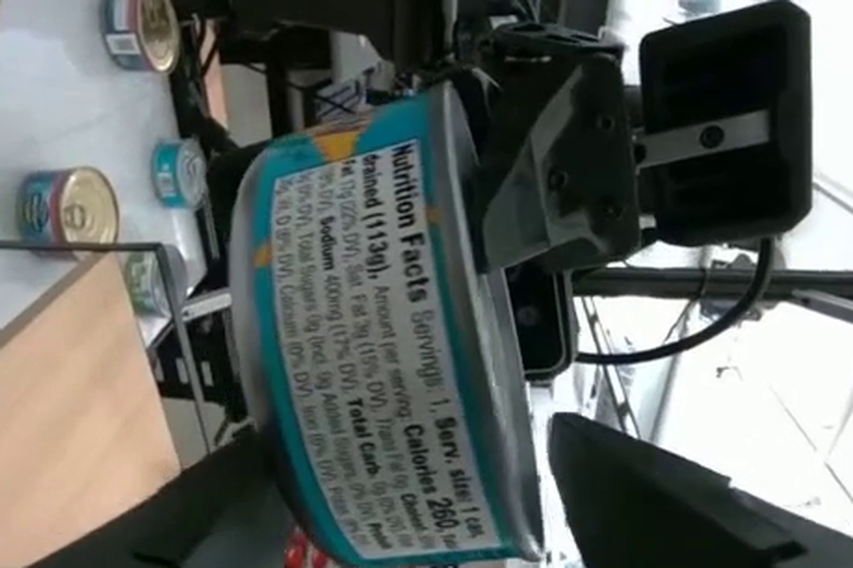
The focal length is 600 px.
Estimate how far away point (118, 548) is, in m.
0.060
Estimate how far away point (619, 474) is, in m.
0.080
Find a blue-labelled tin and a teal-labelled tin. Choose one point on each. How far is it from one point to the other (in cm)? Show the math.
Blue-labelled tin: pixel (179, 160), depth ≈ 72.7 cm
Teal-labelled tin: pixel (435, 427), depth ≈ 9.1 cm
Gap across the image ≈ 32.9 cm
Depth gap = 72.7 - 9.1 = 63.6 cm
Total distance = √(gap across the image² + depth gap²) = √(32.9² + 63.6²) = 71.6 cm
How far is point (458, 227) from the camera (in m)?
0.087
